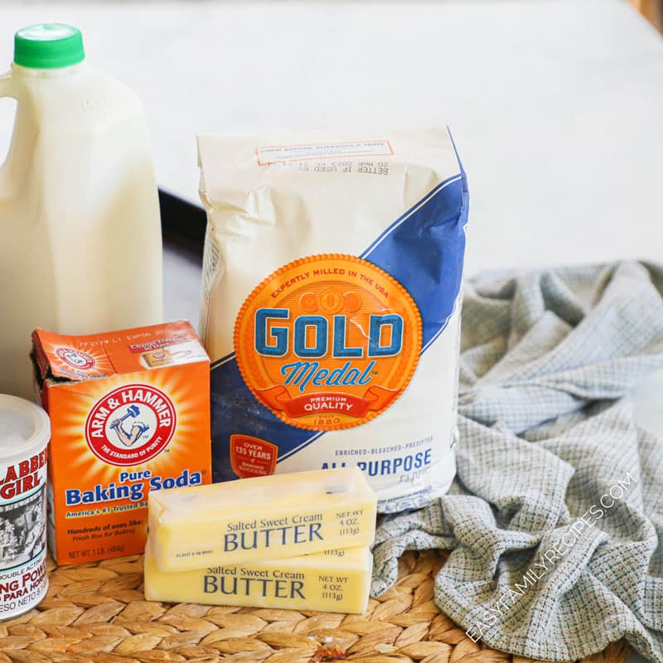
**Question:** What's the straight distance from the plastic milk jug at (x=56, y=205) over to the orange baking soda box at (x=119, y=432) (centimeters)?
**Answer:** It comes to 12.9 centimeters.

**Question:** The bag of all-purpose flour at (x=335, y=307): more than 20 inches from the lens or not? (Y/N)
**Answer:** Y

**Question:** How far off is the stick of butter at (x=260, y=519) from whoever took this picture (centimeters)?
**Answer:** Around 90.8 centimeters.

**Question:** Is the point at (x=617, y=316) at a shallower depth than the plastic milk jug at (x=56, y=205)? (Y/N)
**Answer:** N

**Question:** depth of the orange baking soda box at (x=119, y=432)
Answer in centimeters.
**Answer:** The camera is 93.2 centimeters from the orange baking soda box at (x=119, y=432).

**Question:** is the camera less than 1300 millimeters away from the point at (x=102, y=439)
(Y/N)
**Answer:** Y

